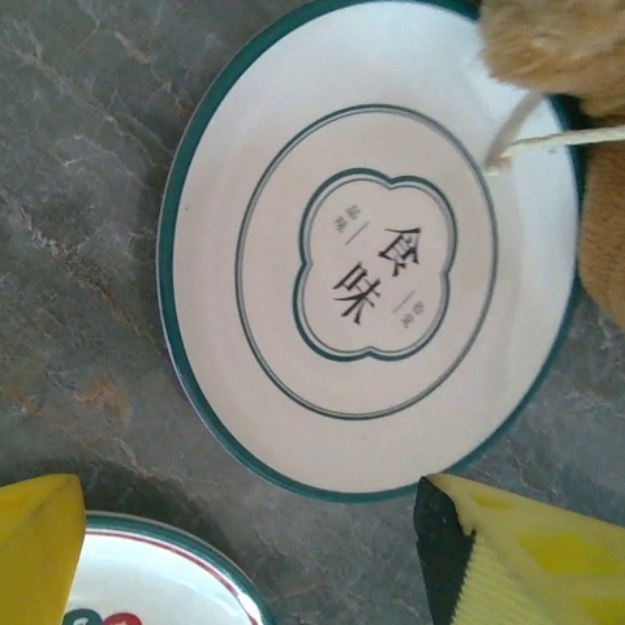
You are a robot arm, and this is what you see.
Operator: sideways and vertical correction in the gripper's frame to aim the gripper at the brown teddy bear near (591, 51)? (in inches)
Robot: Go 4.4 in to the right and 3.0 in up.
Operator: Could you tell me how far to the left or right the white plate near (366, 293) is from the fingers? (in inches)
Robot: Approximately 1.8 in to the right.
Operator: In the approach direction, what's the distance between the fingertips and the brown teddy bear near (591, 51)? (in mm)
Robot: 121 mm more.
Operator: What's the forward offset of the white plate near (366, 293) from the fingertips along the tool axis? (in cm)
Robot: 10.9 cm more.
